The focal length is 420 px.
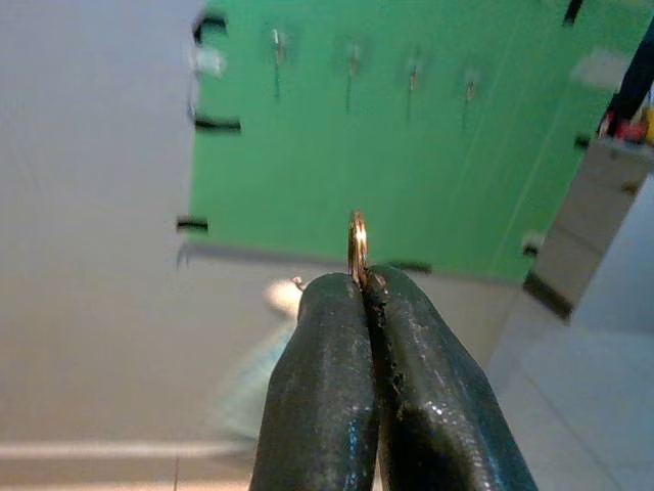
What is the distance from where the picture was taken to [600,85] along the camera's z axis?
61.2cm

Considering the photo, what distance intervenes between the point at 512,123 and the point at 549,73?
0.272 feet

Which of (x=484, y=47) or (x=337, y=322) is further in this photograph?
(x=484, y=47)

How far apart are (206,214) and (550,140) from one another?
54.0 centimetres

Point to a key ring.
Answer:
(358, 240)

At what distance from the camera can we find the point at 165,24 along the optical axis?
0.50 m

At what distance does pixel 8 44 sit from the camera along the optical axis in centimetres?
49.1

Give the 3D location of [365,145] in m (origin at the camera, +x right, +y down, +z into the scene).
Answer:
(0.056, -0.140, 0.599)

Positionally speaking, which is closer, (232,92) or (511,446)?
(511,446)

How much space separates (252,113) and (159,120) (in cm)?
12.4

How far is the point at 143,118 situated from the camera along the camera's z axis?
1.786 ft

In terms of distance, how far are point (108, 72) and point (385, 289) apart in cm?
57.1

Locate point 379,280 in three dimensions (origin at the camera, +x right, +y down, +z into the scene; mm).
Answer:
(10, 7, 78)

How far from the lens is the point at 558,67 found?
0.59 meters

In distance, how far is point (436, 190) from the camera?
647 millimetres

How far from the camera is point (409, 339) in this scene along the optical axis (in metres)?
0.06

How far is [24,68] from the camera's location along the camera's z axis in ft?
1.65
